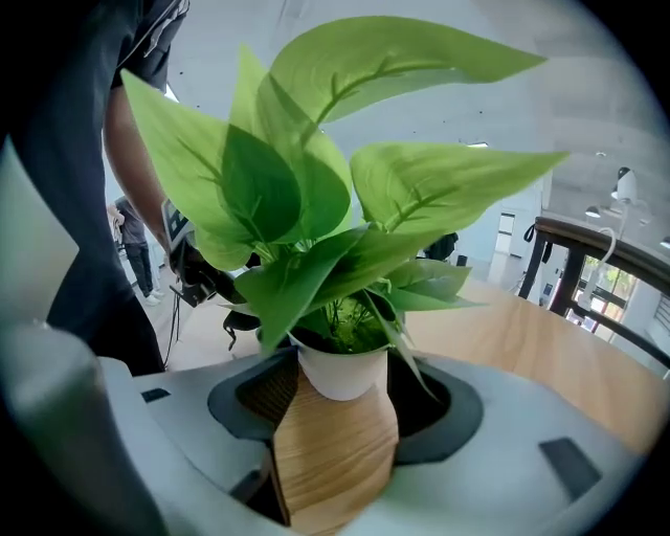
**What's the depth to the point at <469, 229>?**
That's 360.2cm.

